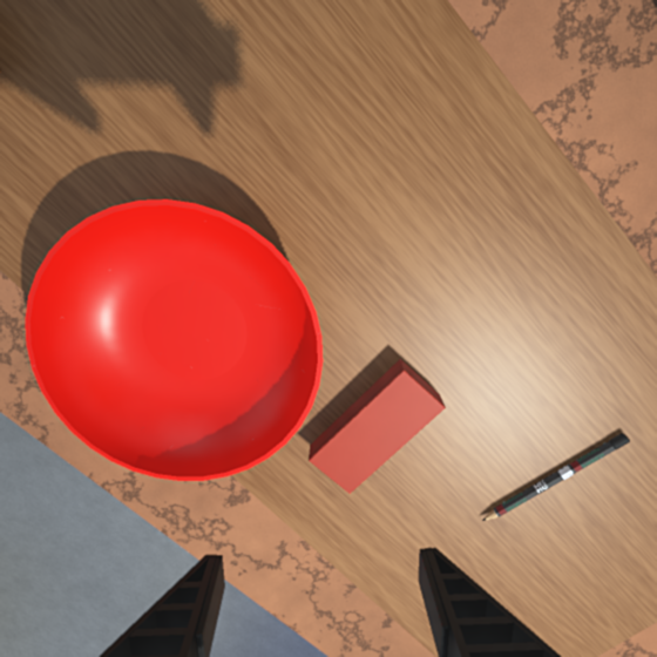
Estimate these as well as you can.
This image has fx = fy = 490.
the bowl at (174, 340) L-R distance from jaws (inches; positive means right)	-3.8
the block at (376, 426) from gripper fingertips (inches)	8.1
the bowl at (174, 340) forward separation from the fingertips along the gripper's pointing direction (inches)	8.5
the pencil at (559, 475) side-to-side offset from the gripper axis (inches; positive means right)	6.9
